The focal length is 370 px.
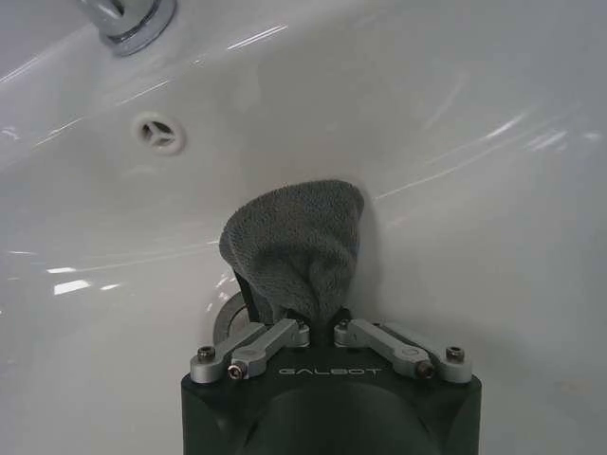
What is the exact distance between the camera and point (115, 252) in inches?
10.69

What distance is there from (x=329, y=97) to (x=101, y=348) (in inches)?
9.72

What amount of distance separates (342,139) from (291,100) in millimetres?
34

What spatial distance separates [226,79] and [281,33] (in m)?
0.04

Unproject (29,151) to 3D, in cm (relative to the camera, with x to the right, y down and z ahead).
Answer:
(-16.7, -4.9, 22.5)

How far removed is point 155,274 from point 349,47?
0.648ft

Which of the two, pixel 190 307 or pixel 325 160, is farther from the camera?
pixel 190 307

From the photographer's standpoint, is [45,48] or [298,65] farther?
[45,48]

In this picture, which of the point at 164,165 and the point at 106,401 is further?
the point at 106,401

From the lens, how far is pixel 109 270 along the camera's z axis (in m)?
0.28

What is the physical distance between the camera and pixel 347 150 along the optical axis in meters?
0.20

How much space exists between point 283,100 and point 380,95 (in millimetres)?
51

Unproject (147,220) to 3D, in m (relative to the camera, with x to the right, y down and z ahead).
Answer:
(-0.102, -0.007, 0.247)

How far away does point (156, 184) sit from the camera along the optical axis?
0.745 ft

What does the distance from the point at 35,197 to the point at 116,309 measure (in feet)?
0.32

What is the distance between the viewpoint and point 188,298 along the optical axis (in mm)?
257

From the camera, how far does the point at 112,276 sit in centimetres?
28.0

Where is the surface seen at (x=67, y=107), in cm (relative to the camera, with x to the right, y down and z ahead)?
(-13.5, -7.2, 21.3)

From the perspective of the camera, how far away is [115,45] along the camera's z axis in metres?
0.20

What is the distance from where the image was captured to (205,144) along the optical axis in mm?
206

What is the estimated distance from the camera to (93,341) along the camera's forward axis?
0.28 meters
